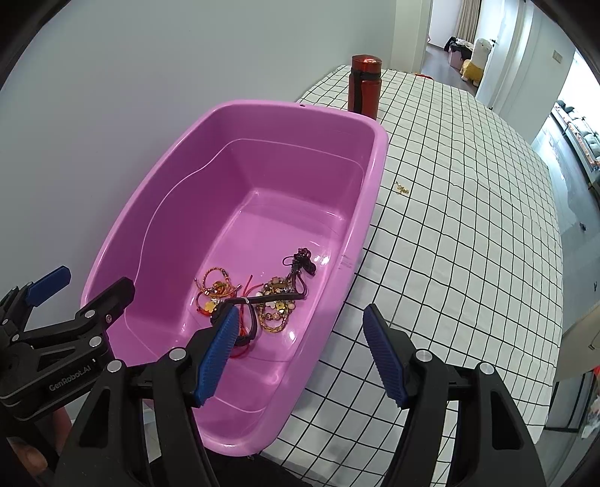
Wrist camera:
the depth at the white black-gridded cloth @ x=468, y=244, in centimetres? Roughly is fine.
Looks like 35 cm.

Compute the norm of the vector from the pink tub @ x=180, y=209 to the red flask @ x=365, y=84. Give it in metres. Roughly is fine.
Best guess: 0.42 m.

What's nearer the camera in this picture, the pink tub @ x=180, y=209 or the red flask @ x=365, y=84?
The pink tub, by the look of it.

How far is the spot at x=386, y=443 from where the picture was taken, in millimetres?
240 mm.

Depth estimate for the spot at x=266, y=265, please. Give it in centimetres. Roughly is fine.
36 cm, roughly.

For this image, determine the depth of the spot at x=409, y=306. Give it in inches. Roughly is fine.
Somewhere near 13 in.

